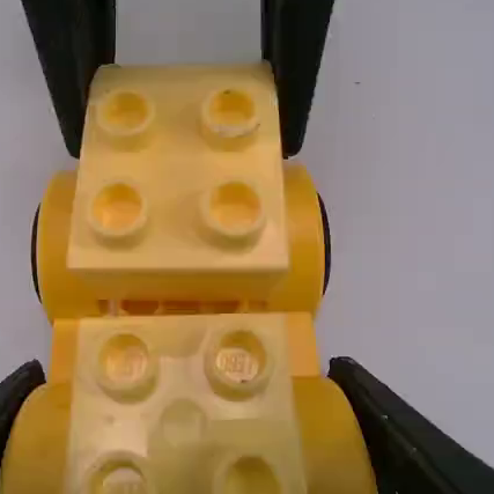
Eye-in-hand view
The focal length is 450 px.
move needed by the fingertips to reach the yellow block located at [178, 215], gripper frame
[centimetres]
The end effector reaches the yellow block located at [178, 215] with its fingertips after moving 0.2cm to the left, 4.4cm up and 1.0cm back.
